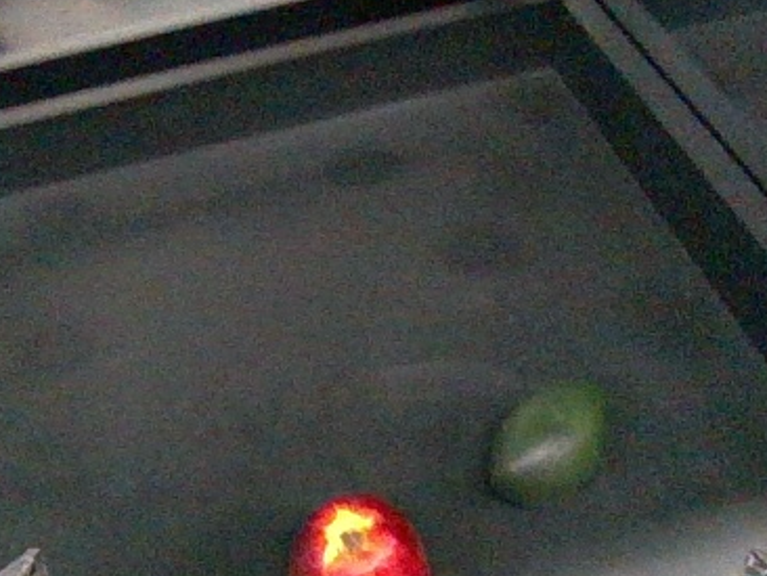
[request] Working right-to-left across the frame, which of the red apple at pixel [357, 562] and the dark green fruit at pixel [548, 453] gets handled last, the dark green fruit at pixel [548, 453] or the red apple?
[reply] the red apple
[request] Reading the image from its top edge downward, does the dark green fruit at pixel [548, 453] come before the red apple?
[reply] yes
[request] After a 180-degree roll of the camera about its lens axis, is the dark green fruit at pixel [548, 453] pictured to the left or right of the red apple?
[reply] left
